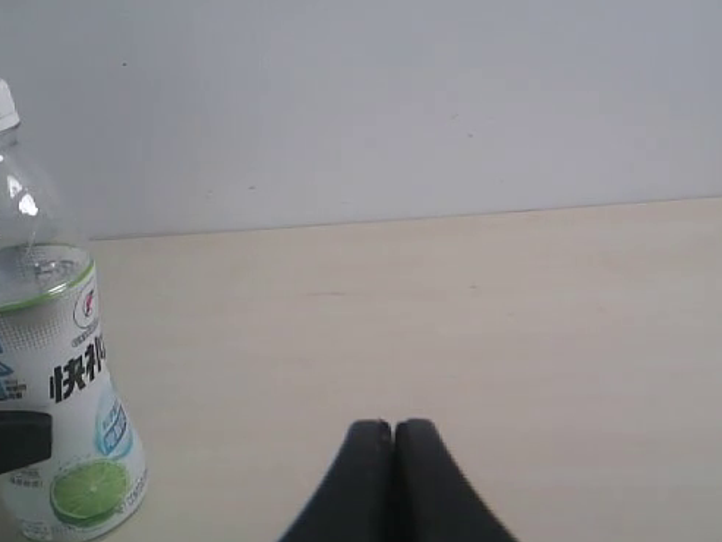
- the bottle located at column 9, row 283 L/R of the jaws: Left
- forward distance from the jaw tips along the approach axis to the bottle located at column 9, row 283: 17.8 centimetres
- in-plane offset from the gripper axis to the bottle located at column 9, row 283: Left: 15.3 centimetres, down: 3.4 centimetres
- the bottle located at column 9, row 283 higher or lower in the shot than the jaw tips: Higher
